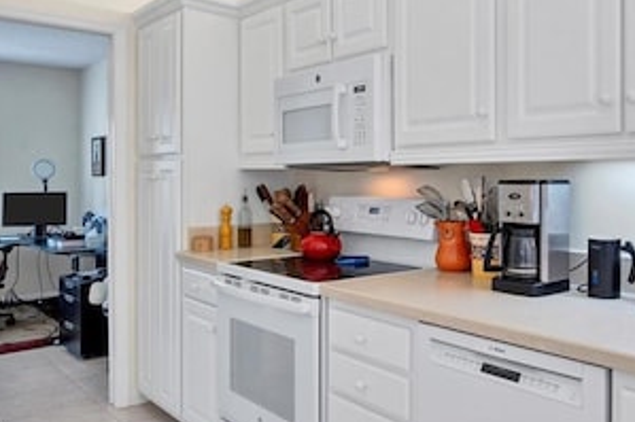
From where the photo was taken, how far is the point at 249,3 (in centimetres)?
319

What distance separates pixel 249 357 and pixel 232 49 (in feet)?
5.42

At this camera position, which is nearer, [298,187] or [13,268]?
[298,187]

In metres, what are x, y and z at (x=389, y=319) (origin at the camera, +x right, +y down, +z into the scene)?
(0.23, 0.33, 1.84)

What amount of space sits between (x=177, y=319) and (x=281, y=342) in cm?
111

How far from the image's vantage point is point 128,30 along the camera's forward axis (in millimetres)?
3702

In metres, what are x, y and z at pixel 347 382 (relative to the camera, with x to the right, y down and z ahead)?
(0.11, 0.56, 2.01)

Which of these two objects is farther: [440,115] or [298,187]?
[298,187]

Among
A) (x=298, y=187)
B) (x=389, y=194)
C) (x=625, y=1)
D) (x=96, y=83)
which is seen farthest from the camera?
(x=96, y=83)

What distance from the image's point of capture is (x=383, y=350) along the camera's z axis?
6.09 ft

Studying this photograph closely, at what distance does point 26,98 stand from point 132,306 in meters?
4.30

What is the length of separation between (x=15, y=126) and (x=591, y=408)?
23.1ft

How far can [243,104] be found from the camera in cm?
332

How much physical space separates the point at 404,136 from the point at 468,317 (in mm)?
901

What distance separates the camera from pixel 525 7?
176 centimetres

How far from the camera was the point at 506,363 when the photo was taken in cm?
147

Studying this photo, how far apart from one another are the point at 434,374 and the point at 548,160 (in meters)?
0.71

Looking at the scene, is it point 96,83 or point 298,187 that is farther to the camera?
point 96,83

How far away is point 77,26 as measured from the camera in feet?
11.8

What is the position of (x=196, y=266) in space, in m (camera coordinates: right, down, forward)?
(-0.54, 0.26, 3.06)

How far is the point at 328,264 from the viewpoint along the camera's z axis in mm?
2716

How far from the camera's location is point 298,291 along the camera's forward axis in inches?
87.4

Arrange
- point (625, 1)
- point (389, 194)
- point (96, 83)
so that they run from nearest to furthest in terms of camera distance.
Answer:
point (625, 1), point (389, 194), point (96, 83)
